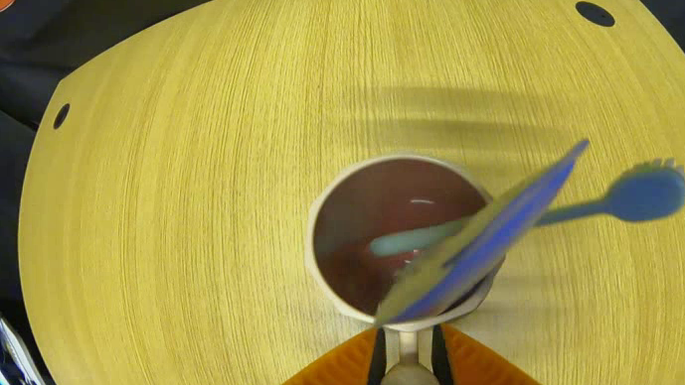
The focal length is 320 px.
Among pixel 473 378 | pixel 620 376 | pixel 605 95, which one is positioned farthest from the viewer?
pixel 605 95

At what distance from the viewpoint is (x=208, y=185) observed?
1.053ft

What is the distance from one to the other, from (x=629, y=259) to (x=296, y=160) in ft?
1.16

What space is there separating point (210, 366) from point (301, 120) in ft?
0.99

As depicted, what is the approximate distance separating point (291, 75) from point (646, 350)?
0.52 metres

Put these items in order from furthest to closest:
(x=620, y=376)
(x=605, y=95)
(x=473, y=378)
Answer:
(x=605, y=95), (x=620, y=376), (x=473, y=378)

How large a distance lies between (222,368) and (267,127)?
0.28 metres

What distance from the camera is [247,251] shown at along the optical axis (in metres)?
0.29

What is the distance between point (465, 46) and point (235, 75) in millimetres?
277

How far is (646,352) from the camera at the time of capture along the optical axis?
0.17 meters

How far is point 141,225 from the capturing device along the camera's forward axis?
0.33 meters

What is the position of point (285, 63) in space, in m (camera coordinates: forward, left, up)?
(0.345, 0.073, 0.172)

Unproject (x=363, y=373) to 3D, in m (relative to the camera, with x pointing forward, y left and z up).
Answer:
(0.086, -0.004, -0.065)

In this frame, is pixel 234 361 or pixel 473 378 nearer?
pixel 473 378

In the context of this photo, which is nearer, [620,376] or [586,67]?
[620,376]

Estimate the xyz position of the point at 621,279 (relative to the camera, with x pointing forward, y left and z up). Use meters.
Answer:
(0.207, -0.264, -0.097)

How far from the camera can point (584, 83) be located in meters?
0.27

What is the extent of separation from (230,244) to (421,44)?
12.49 inches

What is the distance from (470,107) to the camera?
0.946 ft

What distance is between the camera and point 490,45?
0.997ft

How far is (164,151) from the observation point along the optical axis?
351 mm

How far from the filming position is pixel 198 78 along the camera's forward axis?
1.210 feet

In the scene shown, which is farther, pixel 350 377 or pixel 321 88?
pixel 321 88
